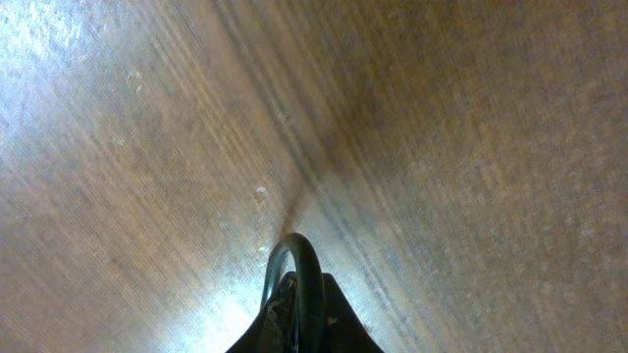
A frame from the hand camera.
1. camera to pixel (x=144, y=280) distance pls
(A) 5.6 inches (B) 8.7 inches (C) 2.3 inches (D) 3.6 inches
A
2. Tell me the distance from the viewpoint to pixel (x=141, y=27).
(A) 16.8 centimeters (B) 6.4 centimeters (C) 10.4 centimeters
C
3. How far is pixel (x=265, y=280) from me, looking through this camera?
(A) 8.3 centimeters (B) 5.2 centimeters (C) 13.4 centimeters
C
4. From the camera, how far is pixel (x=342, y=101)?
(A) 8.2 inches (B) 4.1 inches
B
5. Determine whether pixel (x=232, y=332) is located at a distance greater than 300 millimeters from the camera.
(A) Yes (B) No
B
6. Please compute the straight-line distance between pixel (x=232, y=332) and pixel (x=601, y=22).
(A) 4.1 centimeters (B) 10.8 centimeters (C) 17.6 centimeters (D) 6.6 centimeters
C
